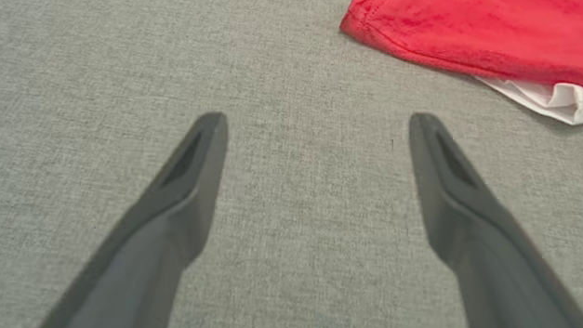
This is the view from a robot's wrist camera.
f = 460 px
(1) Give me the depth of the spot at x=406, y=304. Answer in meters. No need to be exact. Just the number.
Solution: 0.17
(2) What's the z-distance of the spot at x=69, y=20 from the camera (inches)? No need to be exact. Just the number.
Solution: 9
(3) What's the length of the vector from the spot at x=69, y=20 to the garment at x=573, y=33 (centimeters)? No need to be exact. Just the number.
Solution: 29
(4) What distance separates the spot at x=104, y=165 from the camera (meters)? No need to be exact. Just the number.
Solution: 0.19
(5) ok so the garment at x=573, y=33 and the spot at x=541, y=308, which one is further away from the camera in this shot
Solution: garment at x=573, y=33
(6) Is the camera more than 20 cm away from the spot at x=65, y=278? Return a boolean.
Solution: false
